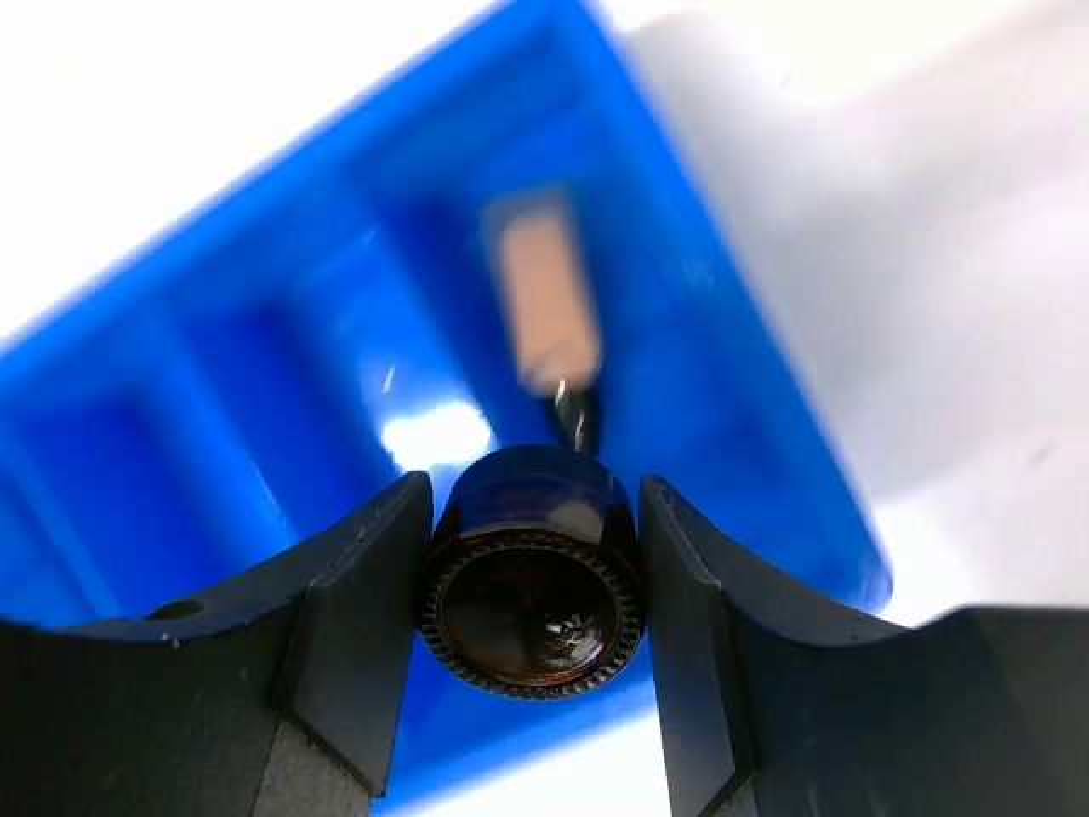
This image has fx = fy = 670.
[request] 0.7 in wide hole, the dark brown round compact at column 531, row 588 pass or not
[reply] no
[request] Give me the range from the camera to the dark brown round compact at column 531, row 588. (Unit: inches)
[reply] 4.9
